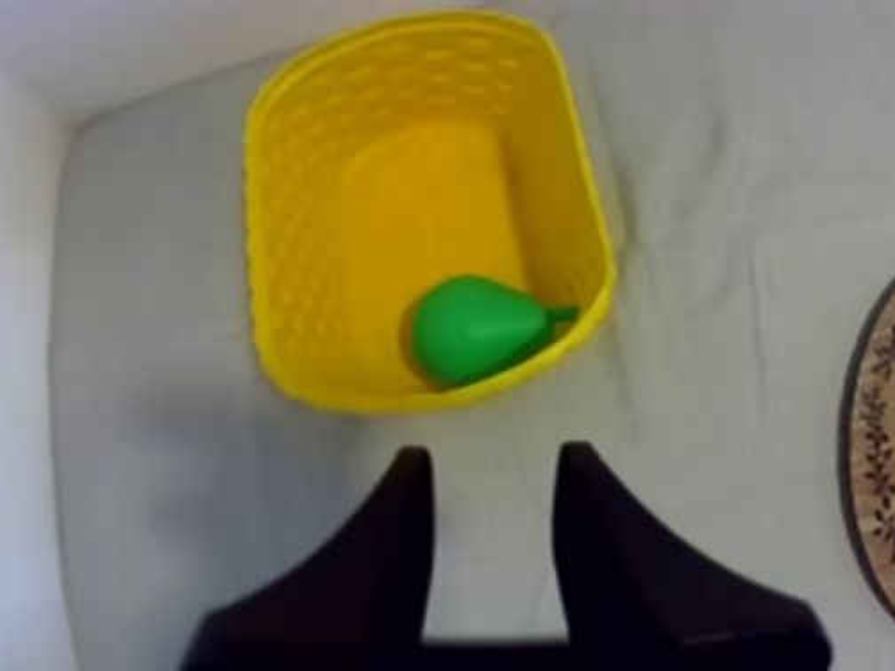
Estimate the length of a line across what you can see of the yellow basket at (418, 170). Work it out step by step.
Real size: about 19.1 cm
Edge pixels: (249, 247), (592, 179)
Size in pixels = sqrt((592 - 249)^2 + (247 - 179)^2) = 350 px
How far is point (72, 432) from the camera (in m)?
0.48
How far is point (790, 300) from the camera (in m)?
0.44
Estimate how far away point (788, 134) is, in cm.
46.0
